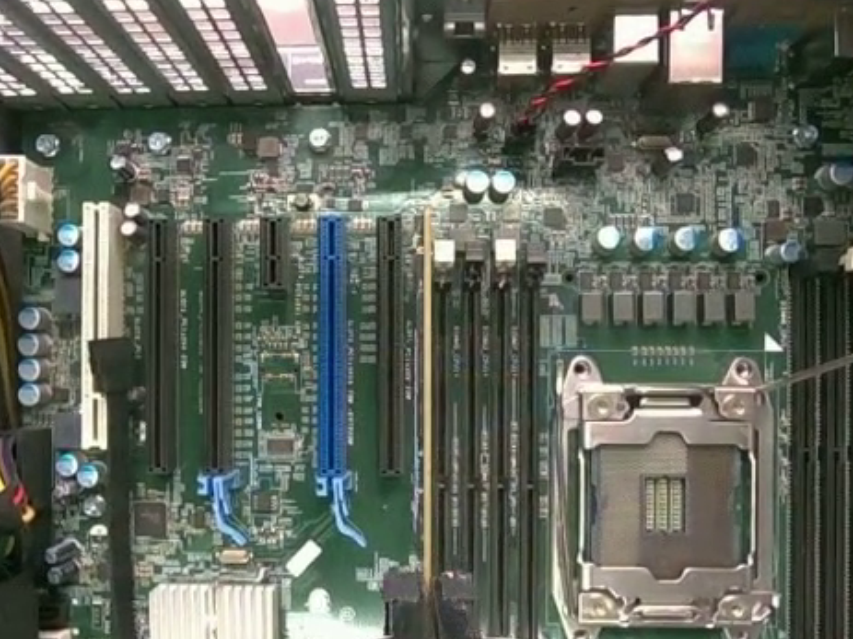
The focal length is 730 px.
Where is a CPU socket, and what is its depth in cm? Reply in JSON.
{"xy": [664, 470], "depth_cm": 25.1}
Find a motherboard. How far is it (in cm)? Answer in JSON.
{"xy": [450, 336], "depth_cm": 25.6}
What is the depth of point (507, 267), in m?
0.243
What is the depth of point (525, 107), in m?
0.256
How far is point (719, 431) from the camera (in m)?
0.248
